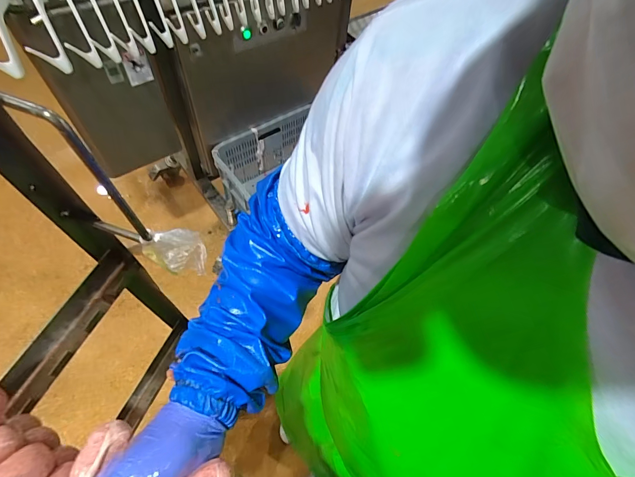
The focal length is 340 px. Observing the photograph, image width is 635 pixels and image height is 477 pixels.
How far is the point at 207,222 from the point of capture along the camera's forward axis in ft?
5.472

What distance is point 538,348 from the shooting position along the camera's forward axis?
175 mm

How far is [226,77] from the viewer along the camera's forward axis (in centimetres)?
110.6

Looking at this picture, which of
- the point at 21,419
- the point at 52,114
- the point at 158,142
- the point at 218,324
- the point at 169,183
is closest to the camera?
the point at 52,114

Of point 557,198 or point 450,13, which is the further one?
point 450,13

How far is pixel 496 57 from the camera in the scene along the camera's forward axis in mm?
159

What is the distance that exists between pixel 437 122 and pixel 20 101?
0.294 m

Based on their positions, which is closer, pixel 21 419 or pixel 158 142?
pixel 21 419

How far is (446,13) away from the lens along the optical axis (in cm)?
17.8

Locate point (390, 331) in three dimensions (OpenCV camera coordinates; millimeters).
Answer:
(47, 61, 219)

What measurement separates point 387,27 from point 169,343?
0.769 m

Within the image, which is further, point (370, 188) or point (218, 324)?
point (218, 324)

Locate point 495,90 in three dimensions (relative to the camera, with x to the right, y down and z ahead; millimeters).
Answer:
(84, -70, 159)

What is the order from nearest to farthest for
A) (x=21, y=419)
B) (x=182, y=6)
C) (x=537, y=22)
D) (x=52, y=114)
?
(x=537, y=22) < (x=52, y=114) < (x=21, y=419) < (x=182, y=6)

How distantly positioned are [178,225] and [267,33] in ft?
3.164

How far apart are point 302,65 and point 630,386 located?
4.462 ft

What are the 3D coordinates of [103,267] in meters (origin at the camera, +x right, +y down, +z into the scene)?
(-0.318, 0.044, 0.500)

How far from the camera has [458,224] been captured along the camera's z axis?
6.63 inches

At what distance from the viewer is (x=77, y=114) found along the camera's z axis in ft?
2.883

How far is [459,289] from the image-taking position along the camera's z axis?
0.606 ft

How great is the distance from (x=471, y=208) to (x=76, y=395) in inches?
57.41

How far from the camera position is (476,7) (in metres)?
0.171

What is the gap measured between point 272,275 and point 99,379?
1233mm
